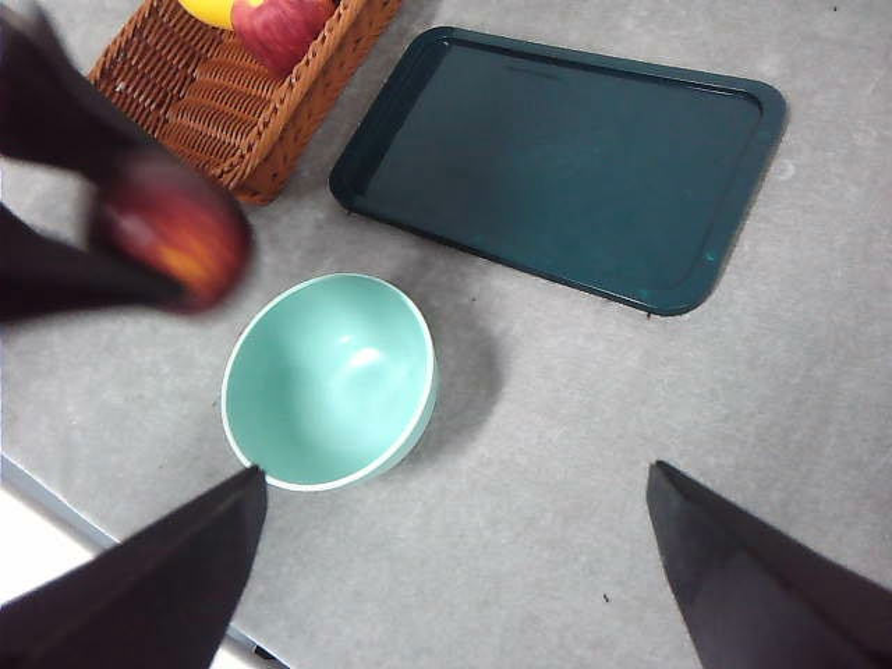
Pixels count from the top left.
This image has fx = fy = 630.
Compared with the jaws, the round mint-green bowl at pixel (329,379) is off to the left.
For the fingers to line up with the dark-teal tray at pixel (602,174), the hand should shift 9 centimetres to the right.
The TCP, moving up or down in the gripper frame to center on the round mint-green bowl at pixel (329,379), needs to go 10 centimetres down.
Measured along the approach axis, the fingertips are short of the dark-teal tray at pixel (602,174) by 30 centimetres.
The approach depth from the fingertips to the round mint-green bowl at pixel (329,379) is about 25 centimetres.
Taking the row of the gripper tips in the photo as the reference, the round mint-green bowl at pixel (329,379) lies above it.
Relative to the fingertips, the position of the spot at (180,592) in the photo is lower.
